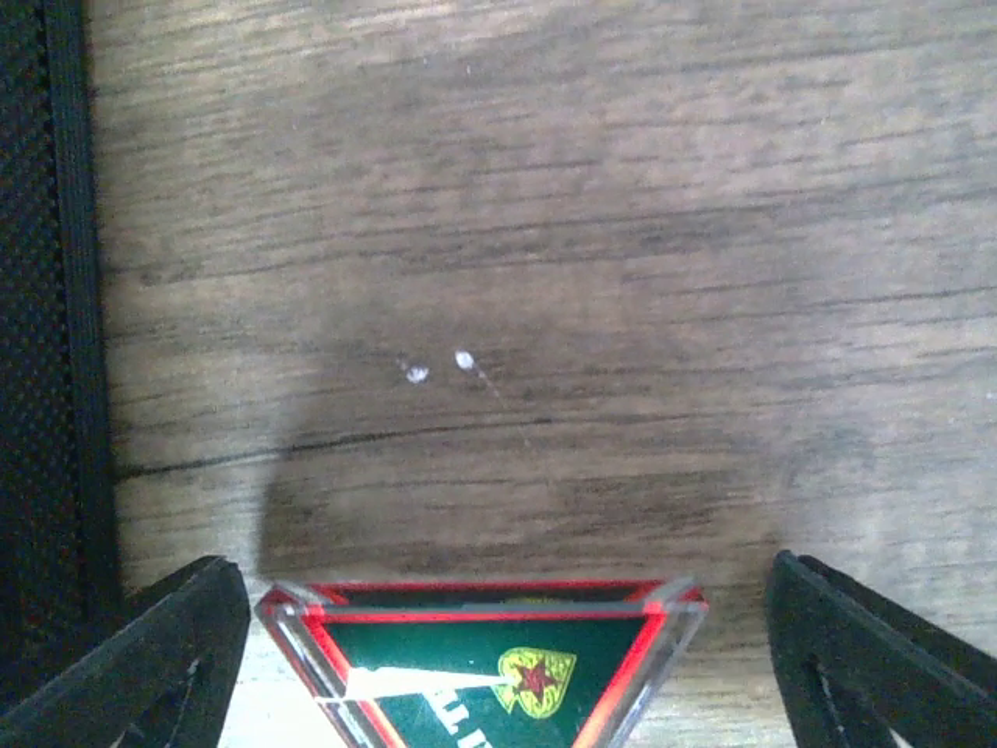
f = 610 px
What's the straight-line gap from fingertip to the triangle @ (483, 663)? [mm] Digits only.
13
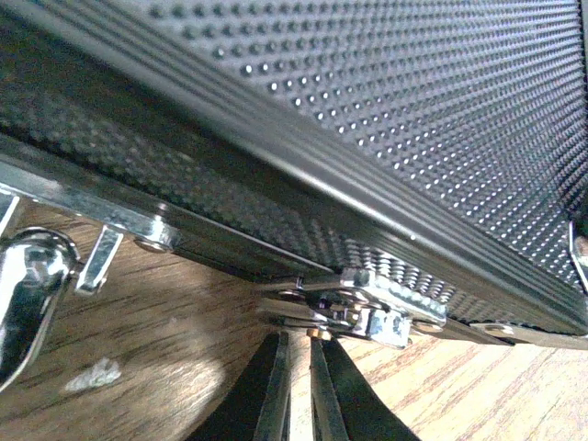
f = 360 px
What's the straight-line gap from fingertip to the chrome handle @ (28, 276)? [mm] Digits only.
64
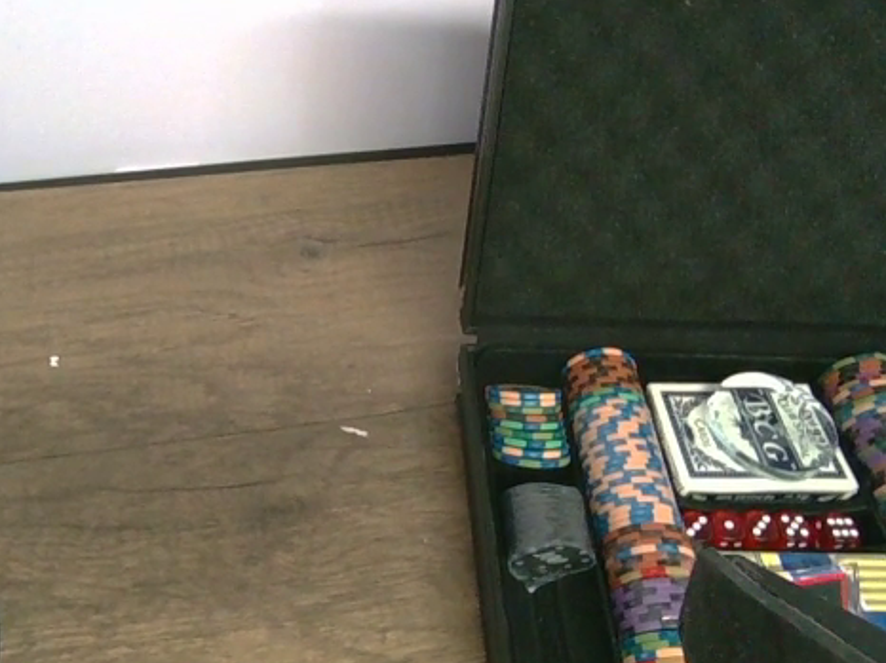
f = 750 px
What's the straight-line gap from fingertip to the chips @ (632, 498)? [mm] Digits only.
284
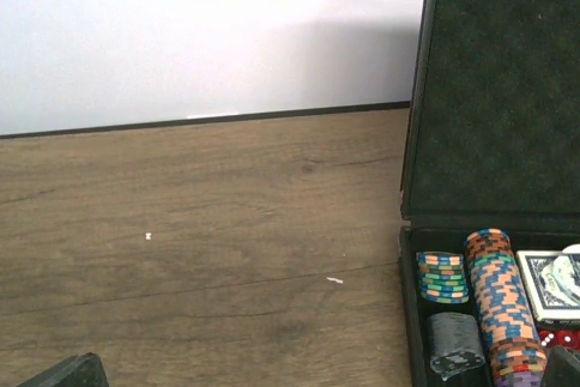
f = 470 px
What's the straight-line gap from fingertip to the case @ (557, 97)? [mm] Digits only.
359
